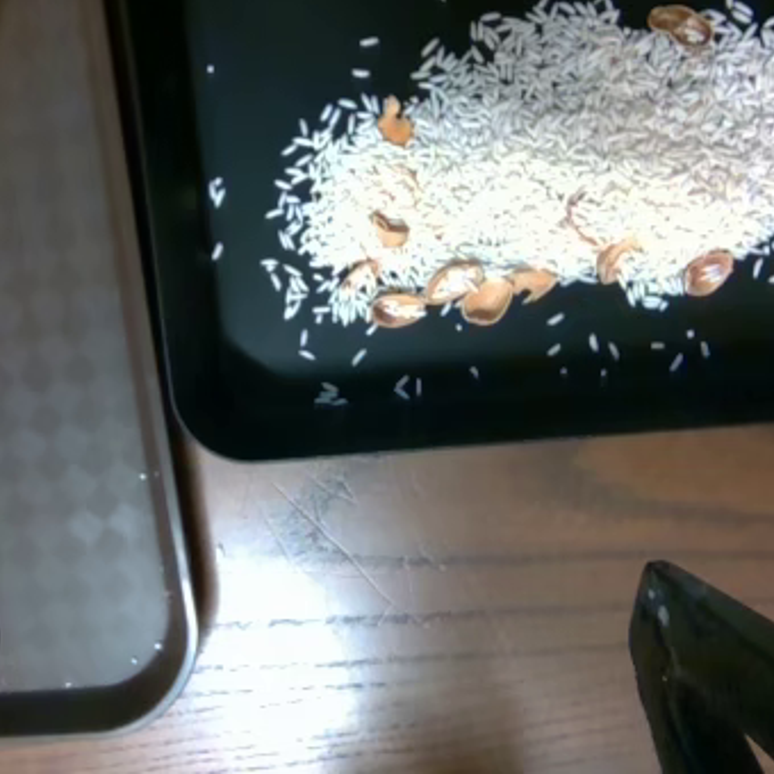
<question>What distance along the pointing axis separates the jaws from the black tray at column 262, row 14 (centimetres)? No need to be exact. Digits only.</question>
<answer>22</answer>
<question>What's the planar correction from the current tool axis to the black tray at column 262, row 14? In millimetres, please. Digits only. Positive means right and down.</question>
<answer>(-14, -74)</answer>
